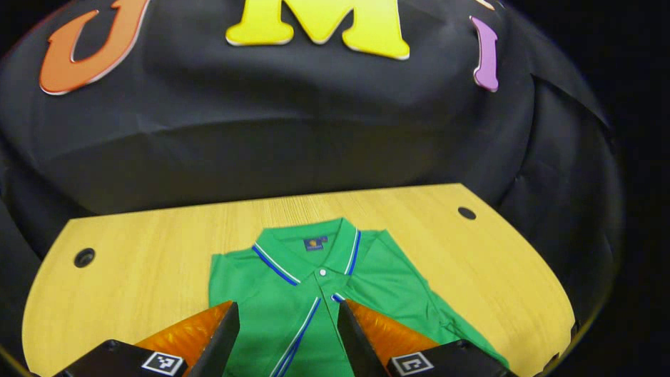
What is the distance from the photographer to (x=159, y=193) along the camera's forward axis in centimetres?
34.6

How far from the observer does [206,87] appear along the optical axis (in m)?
0.30

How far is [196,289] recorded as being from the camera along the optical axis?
0.758 ft

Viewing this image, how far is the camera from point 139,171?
309 millimetres

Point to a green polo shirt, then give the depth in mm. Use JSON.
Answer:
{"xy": [296, 290], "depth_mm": 267}

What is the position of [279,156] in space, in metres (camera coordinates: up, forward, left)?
(0.070, 0.410, 0.100)

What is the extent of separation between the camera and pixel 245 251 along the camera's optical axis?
1.026ft

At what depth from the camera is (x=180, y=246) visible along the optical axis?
297mm

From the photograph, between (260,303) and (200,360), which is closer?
(200,360)

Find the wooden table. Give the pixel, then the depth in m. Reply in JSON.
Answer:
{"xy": [146, 268], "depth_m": 0.236}

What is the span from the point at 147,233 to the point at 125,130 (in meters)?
0.23

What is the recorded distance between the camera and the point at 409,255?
0.35 metres

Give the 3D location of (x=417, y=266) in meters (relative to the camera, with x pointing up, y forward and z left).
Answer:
(-0.133, 0.326, -0.135)

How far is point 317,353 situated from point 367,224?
0.903ft

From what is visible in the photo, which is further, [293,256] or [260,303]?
[293,256]

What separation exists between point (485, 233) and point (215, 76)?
2.162 ft

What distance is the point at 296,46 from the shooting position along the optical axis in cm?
32.8

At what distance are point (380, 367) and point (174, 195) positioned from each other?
44.9cm
